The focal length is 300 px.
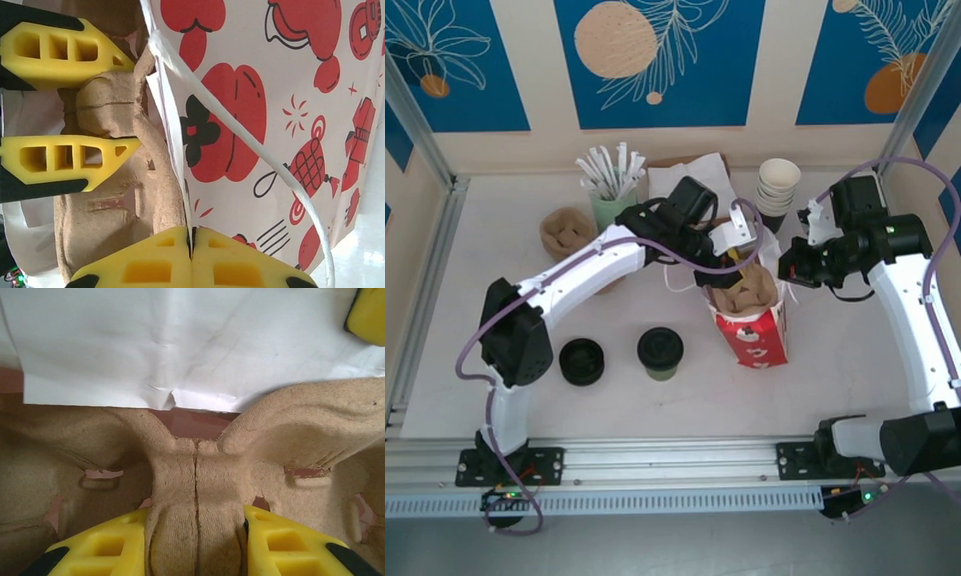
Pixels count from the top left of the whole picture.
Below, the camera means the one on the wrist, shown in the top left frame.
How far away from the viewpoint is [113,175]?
0.520ft

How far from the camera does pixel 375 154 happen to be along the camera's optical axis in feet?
0.922

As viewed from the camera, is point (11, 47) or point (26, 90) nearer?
point (11, 47)

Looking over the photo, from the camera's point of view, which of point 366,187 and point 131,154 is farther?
point 366,187

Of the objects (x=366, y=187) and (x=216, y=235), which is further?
(x=366, y=187)

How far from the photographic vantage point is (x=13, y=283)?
1.957 ft

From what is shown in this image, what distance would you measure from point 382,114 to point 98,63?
258 mm

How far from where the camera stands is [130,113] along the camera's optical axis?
13.7 cm

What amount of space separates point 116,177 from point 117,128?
0.035m

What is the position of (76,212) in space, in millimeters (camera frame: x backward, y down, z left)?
(-150, 35, 59)

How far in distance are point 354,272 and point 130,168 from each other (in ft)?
0.886

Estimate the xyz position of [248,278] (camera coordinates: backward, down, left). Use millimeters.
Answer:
(-73, 32, -14)

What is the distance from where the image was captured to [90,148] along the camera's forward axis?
0.454 feet

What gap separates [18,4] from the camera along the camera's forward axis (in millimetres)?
128

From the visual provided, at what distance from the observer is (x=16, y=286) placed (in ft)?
1.857

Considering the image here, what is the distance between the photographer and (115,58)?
0.465ft

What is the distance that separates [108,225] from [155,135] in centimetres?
6.7
